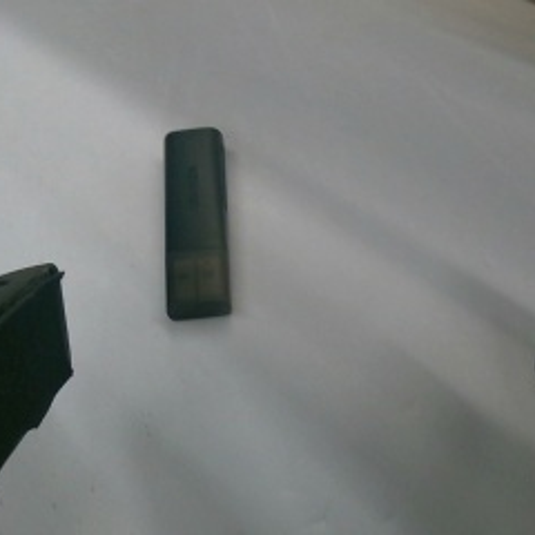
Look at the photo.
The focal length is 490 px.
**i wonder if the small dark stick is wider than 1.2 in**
Nope.

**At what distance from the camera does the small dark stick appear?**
About 5.1 in.

